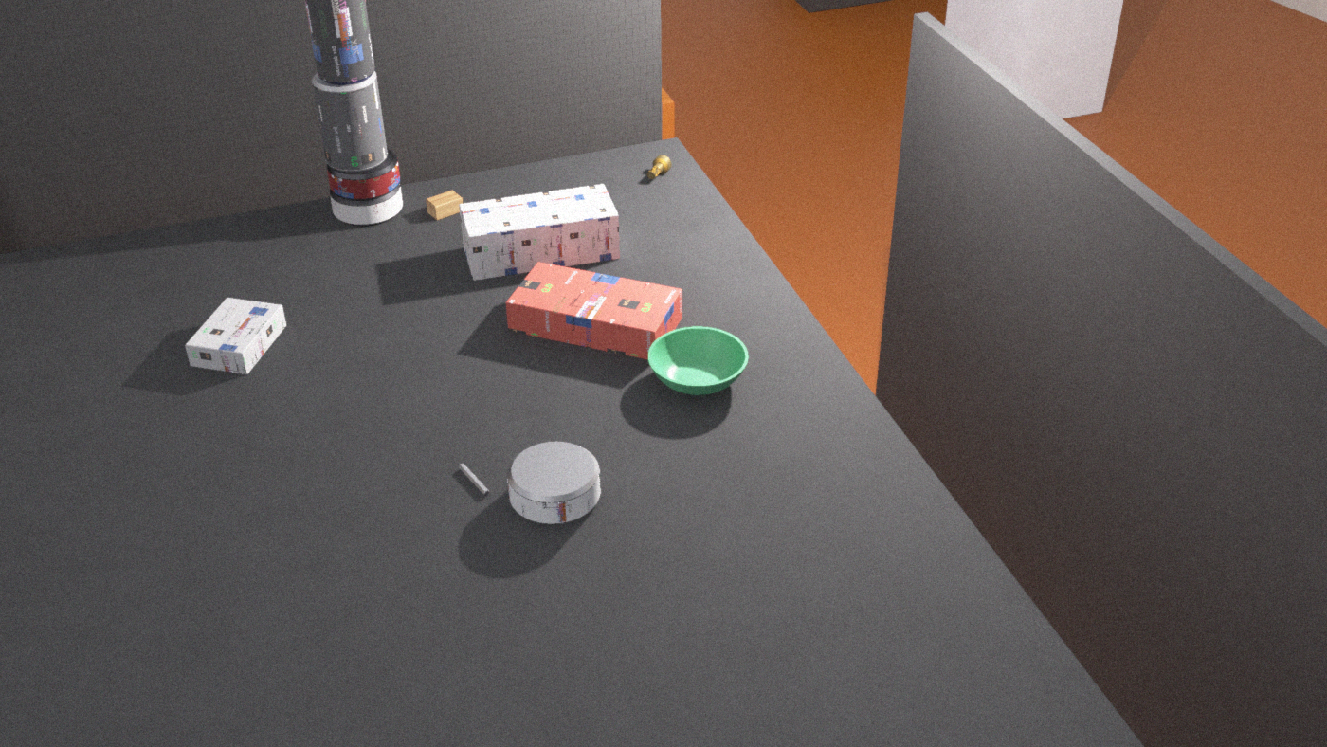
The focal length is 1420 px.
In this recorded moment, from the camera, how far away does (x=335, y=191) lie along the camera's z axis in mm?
1708

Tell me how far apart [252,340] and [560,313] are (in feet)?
1.06

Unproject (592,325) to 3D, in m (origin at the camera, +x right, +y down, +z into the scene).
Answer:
(-0.075, -0.051, 1.500)

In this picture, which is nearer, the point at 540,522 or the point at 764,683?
the point at 764,683

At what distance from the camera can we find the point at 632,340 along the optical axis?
1.49 m

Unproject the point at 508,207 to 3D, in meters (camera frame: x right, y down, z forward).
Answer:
(-0.179, -0.192, 1.642)

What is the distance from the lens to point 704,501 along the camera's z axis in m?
1.32

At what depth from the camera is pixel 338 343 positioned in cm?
153.1

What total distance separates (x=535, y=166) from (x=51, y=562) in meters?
0.82

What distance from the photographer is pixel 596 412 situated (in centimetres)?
143.1

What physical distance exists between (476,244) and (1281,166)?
2167 mm

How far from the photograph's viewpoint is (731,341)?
1482 millimetres

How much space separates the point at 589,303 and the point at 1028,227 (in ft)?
1.96

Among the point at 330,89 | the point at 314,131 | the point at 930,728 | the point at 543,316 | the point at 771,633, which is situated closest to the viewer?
the point at 930,728

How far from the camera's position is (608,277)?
61.40 inches

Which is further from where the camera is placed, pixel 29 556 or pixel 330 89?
pixel 330 89

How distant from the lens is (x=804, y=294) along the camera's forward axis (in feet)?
8.86
